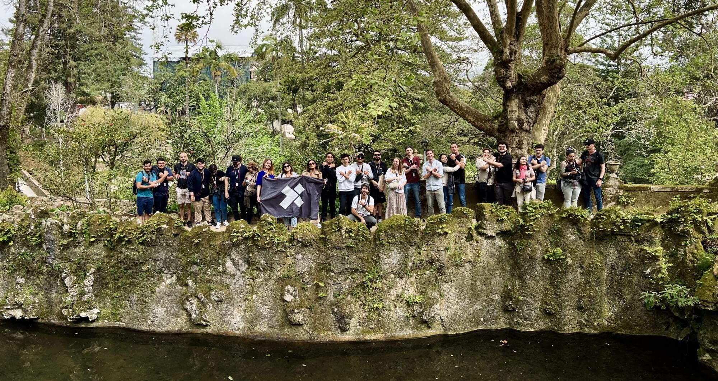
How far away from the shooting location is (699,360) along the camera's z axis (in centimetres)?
685

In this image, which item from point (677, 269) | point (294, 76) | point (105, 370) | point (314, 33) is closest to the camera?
point (105, 370)

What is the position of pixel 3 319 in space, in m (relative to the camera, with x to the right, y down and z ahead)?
(-6.49, 2.36, 8.34)

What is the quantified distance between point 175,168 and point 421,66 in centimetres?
1194

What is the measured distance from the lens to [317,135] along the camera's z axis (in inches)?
814

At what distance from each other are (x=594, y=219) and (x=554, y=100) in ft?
16.9

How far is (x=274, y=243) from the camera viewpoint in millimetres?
7961

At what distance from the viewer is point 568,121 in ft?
66.7

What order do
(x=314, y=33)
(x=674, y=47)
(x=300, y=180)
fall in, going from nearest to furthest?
(x=300, y=180) < (x=674, y=47) < (x=314, y=33)

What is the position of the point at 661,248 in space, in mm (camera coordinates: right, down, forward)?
(5135, 978, 7773)

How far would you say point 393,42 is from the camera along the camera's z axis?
8281 millimetres

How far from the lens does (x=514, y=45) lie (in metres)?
10.3

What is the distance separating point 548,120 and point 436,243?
20.2ft

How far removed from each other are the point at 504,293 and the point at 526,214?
145 centimetres

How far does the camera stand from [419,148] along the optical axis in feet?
71.4

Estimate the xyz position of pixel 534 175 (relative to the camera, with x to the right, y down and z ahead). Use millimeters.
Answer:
(3658, -318, 9531)

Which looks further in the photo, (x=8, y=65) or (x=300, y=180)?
(x=8, y=65)

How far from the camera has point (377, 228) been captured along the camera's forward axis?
26.2 feet

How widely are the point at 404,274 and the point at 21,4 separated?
13.5 m

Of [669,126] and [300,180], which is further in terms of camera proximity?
[669,126]

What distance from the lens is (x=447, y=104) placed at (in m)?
12.2

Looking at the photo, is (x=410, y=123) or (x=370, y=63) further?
(x=410, y=123)

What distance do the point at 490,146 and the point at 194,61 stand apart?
1882 centimetres
